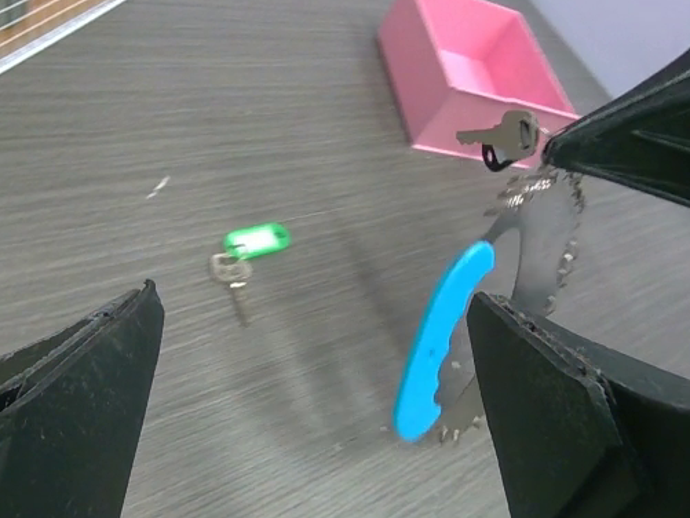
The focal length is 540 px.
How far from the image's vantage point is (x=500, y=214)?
0.25 metres

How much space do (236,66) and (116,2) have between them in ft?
0.36

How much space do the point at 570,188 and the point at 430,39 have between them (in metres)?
0.27

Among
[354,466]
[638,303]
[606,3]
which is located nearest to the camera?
[354,466]

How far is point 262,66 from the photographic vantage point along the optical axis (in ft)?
1.53

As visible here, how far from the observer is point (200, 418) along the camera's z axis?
290 millimetres

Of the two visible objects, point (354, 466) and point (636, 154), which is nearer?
point (636, 154)

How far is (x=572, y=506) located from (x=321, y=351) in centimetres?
25.3

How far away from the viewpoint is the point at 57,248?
30.4 cm

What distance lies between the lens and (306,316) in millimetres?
354

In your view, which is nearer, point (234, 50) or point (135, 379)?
point (135, 379)

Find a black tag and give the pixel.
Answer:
(492, 160)

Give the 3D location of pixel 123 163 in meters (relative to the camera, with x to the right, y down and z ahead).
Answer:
(-0.147, -0.064, 0.353)

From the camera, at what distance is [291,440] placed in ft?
1.00

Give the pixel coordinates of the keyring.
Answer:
(519, 134)

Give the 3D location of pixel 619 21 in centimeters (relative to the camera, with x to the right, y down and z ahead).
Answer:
(39.2, -34.0, 76.6)

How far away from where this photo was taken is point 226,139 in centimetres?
40.4

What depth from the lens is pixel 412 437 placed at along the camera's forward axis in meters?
0.29

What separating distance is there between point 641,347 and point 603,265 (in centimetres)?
8.5
